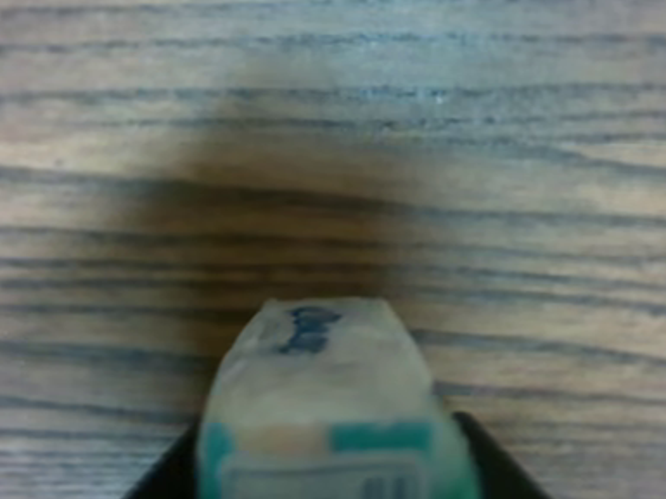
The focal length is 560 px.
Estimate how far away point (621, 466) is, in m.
0.11
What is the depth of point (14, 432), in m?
0.10
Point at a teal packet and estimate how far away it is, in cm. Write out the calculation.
Location: (334, 460)
Opposite edges: (203, 422), (454, 422)
Apparent size = 454 - 203 = 251 px
Real size: about 3.0 cm
Distance = focal length * real size / apparent size = 560 * 3.0 / 251 = 6.7 cm
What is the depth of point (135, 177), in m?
0.10
